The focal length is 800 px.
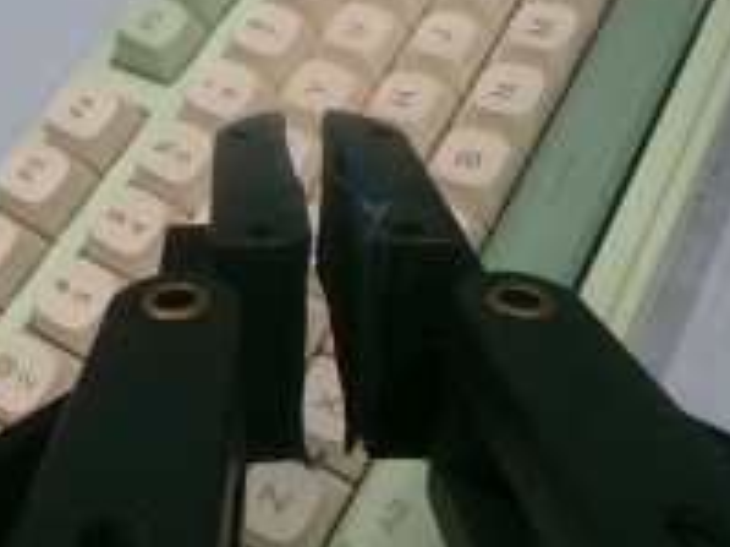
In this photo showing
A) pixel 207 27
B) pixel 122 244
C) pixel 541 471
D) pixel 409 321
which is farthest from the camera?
pixel 207 27

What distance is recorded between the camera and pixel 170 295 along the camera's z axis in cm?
7.5

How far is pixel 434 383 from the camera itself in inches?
3.34

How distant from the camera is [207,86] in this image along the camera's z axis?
6.89 inches

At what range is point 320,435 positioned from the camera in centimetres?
14.0

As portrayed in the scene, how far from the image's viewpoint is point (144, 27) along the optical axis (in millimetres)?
183

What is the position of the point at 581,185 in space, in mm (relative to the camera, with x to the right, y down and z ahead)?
(41, -17, 158)

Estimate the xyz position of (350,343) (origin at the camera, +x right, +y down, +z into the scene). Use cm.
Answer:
(-0.2, 0.8, 8.8)

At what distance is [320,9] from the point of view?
18.6 cm

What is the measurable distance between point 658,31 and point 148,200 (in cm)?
11.3

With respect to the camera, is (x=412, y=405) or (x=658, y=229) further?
(x=658, y=229)

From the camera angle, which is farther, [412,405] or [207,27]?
[207,27]

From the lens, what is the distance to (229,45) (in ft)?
0.595

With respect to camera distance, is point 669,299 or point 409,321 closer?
point 409,321

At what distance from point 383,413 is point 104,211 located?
0.324 ft

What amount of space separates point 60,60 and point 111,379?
0.671ft

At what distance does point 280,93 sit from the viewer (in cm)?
17.5

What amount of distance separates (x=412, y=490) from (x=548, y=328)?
2.65 inches

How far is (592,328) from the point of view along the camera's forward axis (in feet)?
0.251

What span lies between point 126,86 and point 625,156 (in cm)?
11.4

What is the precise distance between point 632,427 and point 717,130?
12.9 cm

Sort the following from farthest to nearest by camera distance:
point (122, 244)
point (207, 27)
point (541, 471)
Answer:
point (207, 27) → point (122, 244) → point (541, 471)

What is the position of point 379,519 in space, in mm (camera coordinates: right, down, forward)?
(2, 40, 133)
